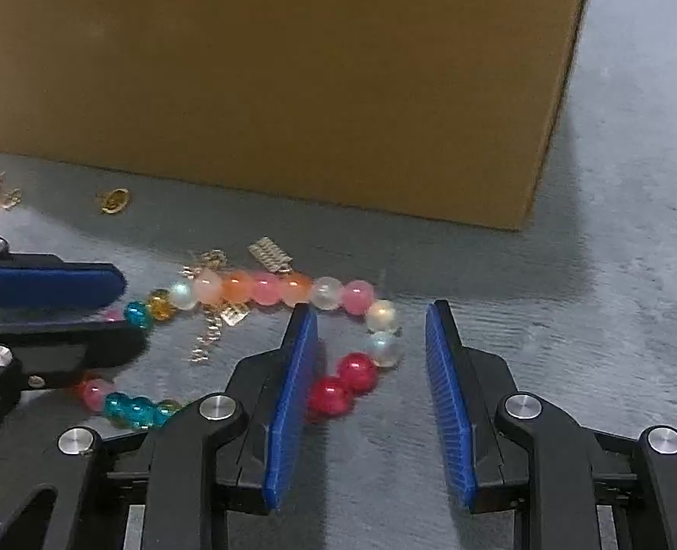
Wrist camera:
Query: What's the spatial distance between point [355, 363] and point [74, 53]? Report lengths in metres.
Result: roughly 0.137 metres
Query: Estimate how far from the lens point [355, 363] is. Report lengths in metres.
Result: roughly 0.123 metres
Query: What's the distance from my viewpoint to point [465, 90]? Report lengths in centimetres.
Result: roughly 10.4 centimetres
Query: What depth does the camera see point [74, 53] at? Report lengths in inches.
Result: roughly 5.2 inches
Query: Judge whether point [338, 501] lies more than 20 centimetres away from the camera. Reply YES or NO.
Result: NO
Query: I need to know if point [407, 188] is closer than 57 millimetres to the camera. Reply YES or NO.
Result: NO
